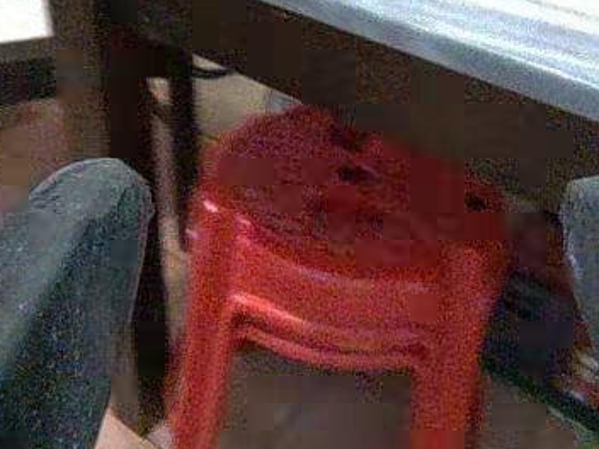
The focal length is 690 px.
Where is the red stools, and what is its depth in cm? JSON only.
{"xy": [337, 288], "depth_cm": 56.9}
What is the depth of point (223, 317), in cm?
62.2
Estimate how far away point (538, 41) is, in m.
0.317
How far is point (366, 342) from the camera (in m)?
0.590
